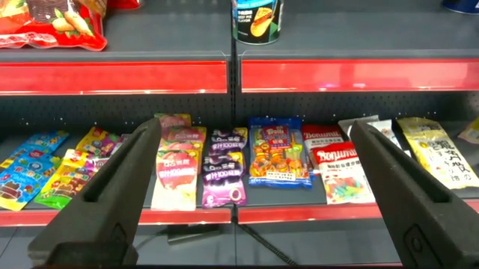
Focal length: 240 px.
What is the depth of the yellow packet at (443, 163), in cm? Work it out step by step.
True span ≈ 24.9 cm
Endpoints: (411, 117), (461, 188)
Apparent span = √((461 − 411)² + (188 − 117)²) = 87 px
Distance from the camera = focal length × true span / apparent span = 240 × 24.9 / 87 = 68.7 cm
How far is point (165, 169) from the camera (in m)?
0.643
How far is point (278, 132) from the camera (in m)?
0.716
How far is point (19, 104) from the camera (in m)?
0.749
